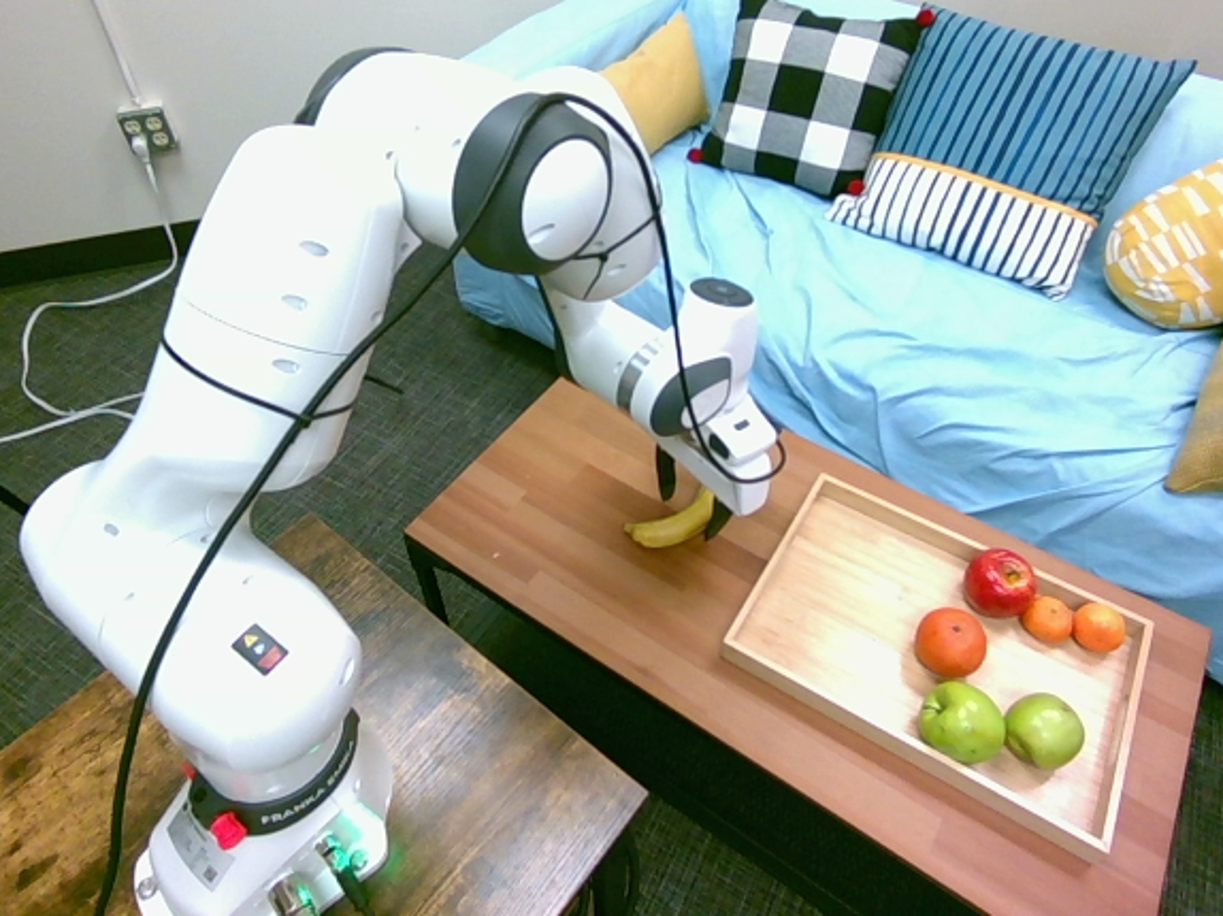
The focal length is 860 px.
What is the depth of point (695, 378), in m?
0.842
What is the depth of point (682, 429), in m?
0.862
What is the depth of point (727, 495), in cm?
99.4
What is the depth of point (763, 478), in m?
0.967
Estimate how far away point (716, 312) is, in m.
0.867
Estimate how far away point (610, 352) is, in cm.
87.8
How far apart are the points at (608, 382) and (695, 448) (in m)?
0.189
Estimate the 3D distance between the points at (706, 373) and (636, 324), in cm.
9.8
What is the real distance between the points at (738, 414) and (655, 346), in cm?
15.4
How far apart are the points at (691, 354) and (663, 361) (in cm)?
2.8
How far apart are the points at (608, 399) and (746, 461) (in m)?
0.180
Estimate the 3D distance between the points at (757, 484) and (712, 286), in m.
0.233
